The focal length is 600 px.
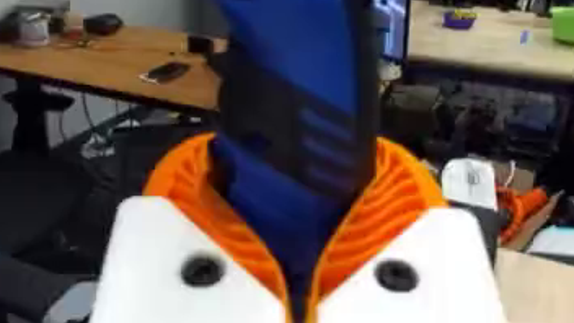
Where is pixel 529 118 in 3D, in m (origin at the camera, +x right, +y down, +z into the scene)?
(1.181, -0.214, 2.920)

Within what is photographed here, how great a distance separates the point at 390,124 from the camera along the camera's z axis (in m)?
2.714

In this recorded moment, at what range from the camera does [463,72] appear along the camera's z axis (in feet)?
6.687

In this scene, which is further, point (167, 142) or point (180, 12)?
point (180, 12)

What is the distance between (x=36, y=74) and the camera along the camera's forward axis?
5.461ft

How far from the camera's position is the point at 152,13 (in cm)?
282.6

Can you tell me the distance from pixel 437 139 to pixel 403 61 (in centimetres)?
141.6

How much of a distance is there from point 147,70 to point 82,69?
0.191m

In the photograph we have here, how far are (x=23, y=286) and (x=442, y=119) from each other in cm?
250.7

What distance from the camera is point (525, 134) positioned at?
8.977 ft

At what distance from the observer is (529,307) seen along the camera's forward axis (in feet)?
2.563

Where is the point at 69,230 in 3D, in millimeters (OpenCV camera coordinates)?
(-813, 256, 2252)

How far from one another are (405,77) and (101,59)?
157.5 cm

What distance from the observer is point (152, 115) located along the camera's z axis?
275.6cm

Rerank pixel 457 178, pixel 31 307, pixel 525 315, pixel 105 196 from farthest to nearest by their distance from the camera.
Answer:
pixel 105 196 → pixel 457 178 → pixel 525 315 → pixel 31 307

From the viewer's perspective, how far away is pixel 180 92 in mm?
1576

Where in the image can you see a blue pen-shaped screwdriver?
(297, 95)

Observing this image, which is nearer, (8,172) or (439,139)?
(8,172)
